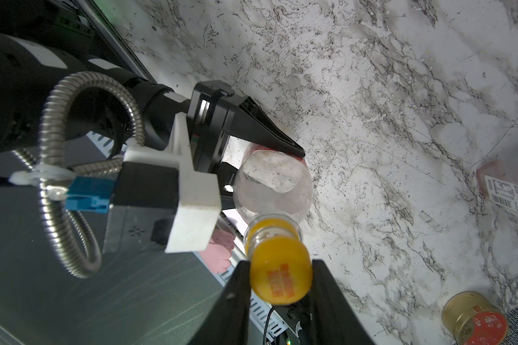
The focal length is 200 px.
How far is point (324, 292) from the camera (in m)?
0.073
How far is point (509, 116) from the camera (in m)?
0.334
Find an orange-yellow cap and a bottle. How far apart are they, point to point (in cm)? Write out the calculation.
Orange-yellow cap: pixel (280, 274), depth ≈ 8.1 cm
Bottle: pixel (517, 191), depth ≈ 29.5 cm
Offset across the image ≈ 33.9 cm
Depth offset = 29.5 - 8.1 = 21.4 cm
Straight-line distance = √(offset across the image² + depth offset²) = √(33.9² + 21.4²) = 40.1 cm
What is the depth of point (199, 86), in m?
0.151
